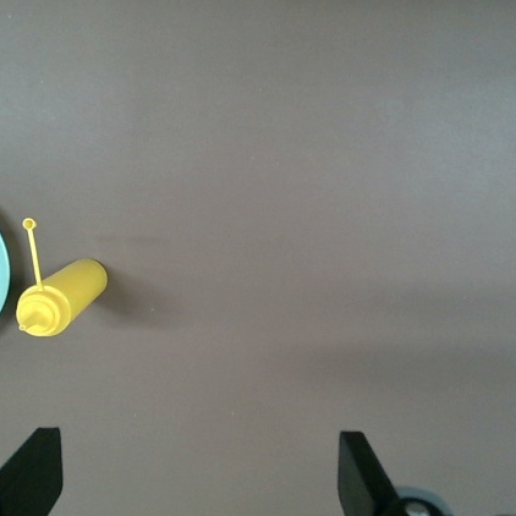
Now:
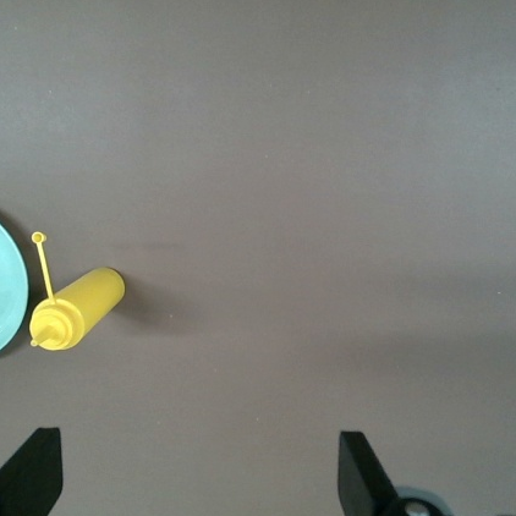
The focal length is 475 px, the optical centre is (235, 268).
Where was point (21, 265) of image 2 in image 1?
[3, 253]
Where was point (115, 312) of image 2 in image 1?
[97, 303]
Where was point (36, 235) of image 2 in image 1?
[26, 221]
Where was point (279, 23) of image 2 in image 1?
[270, 31]
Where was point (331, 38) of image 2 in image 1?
[319, 48]
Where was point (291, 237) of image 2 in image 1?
[273, 237]
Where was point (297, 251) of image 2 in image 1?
[278, 250]
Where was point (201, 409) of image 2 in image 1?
[177, 401]
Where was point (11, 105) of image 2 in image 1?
[1, 93]
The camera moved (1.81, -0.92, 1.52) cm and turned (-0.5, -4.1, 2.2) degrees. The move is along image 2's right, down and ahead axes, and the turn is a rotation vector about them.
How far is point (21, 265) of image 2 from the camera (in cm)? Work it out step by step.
Match in image 1: (3, 253)
Lens distortion: small
Corrected for the turn = (3, 253) rotated by (0.5, 4.1, -2.2) degrees = (43, 257)
Disparity in x = 43 − 21 = 22 px
Pixels from centre = 43 − 235 = -192 px
Depth = (focal length × move right − pixels from centre × move ahead) / disparity = (475 × 1.81 − (-192) × 1.52) / 22 = (859.75 − (-291.84)) / 22 = 1151.59 / 22 = 52.3 cm
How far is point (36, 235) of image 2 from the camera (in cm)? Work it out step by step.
Match in image 1: (26, 221)
Lens distortion: small
Corrected for the turn = (26, 221) rotated by (0.5, 4.1, -2.2) degrees = (64, 225)
Disparity in x = 64 − 36 = 28 px
Pixels from centre = 64 − 235 = -171 px
Depth = (focal length × move right − pixels from centre × move ahead) / disparity = (475 × 1.81 − (-171) × 1.52) / 28 = (859.75 − (-259.92)) / 28 = 1119.67 / 28 = 40.0 cm
